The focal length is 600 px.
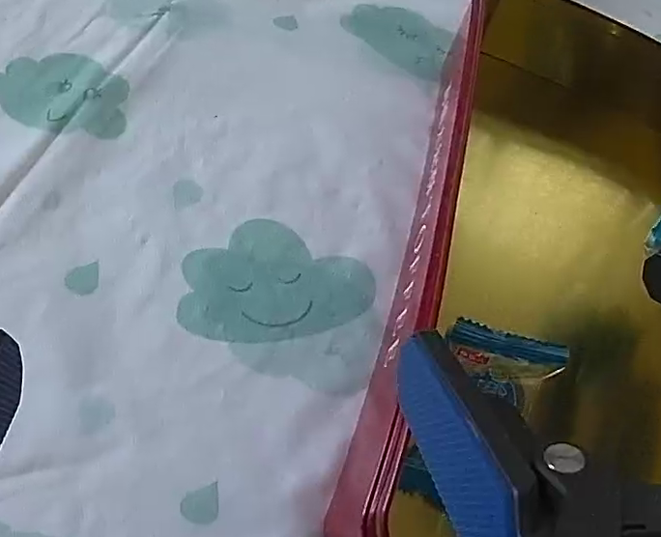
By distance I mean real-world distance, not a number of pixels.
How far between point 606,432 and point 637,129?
0.162 metres

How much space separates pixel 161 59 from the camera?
0.235m

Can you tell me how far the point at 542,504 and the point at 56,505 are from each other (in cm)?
13.9

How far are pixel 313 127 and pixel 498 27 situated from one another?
104mm

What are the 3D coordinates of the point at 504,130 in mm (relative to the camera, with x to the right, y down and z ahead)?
(80, -59, 257)

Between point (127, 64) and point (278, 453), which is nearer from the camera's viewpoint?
point (278, 453)

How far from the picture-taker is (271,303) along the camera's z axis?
199mm

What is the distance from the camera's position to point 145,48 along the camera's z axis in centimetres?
23.7

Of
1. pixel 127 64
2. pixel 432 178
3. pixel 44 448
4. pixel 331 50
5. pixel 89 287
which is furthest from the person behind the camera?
pixel 331 50

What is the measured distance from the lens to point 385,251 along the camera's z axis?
21.7 centimetres

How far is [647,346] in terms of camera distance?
22.4cm

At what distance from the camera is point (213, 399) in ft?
0.591

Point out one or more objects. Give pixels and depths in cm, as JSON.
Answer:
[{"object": "cloud-print worktop", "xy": [41, 124], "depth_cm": 20.9}]

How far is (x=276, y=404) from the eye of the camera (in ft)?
0.606

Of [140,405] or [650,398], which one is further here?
[650,398]

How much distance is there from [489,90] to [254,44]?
112mm

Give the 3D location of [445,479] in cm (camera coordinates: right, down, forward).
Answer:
(2.0, 3.5, 9.5)

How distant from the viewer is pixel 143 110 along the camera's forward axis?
0.222 m
